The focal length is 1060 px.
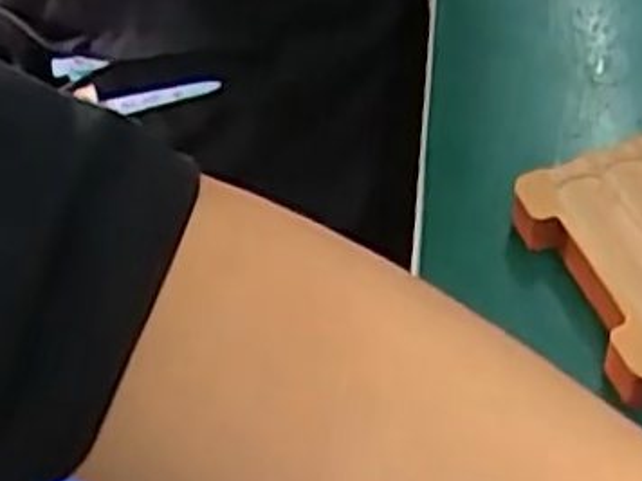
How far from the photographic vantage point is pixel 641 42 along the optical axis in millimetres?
361

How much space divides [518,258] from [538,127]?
0.052 m

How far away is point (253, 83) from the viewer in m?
0.555

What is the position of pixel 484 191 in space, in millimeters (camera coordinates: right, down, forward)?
(52, -15, 335)

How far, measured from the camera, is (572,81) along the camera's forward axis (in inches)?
13.71

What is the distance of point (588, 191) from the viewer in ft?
0.987

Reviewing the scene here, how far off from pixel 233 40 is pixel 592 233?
0.963ft

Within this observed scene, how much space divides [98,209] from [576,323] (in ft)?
0.452

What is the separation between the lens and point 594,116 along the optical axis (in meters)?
0.340

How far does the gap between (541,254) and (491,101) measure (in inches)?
2.75

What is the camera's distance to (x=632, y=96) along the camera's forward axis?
1.129ft

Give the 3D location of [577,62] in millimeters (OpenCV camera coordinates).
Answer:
(88, -61, 354)

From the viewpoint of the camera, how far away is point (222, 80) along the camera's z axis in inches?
21.45

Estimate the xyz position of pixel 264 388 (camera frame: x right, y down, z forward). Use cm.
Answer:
(-1.0, 2.9, 21.7)

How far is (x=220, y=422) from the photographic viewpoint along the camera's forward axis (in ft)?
0.712

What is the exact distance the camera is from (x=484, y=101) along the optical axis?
1.149 feet
